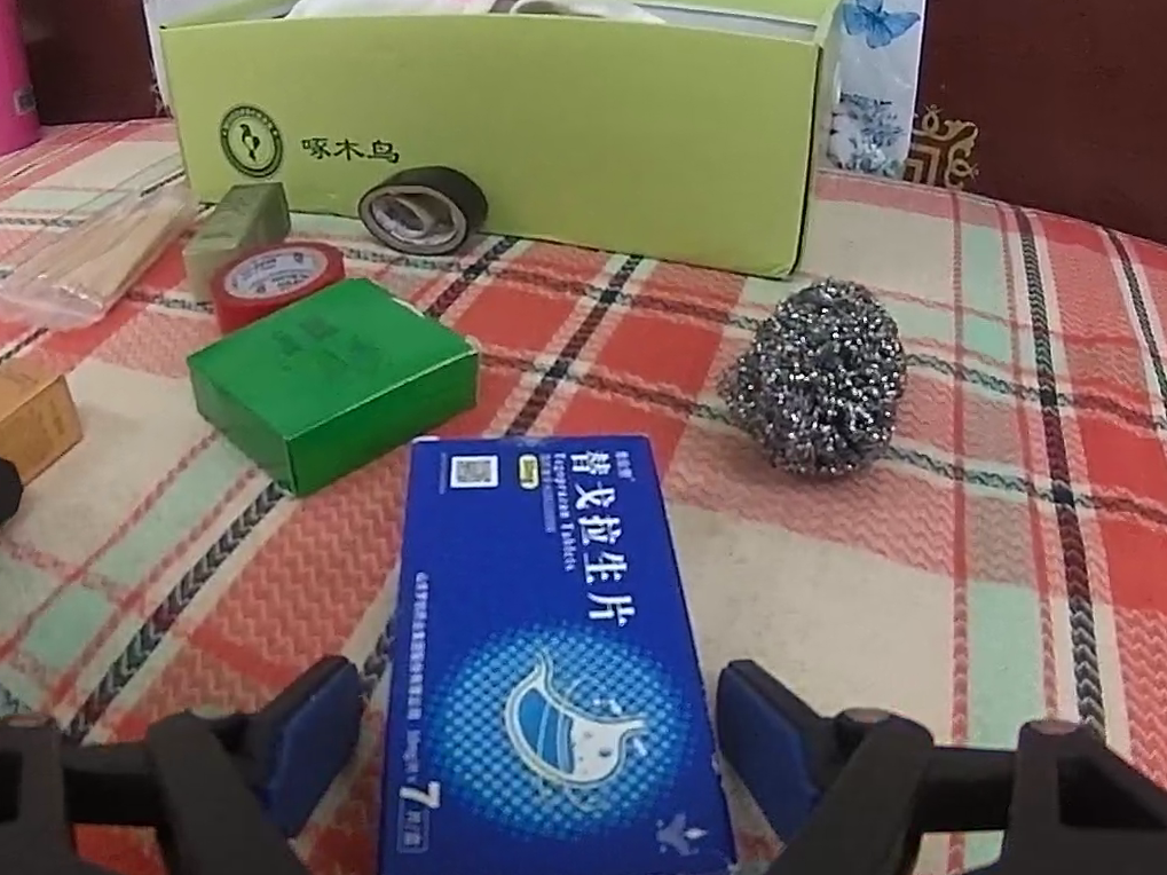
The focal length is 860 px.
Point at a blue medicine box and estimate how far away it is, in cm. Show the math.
Position in the image: (550, 640)
Edge pixels: (391, 665), (701, 671)
Apparent size = sqrt((701 - 391)**2 + (671 - 665)**2) = 310 px
Physical size ~ 5.0 cm
Depth = focal length * physical size / apparent size = 860 * 5.0 / 310 = 13.9 cm
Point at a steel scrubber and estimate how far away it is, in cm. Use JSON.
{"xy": [819, 377], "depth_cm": 20.2}
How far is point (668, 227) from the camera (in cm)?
29.9
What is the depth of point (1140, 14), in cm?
29.3
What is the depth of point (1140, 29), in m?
0.297
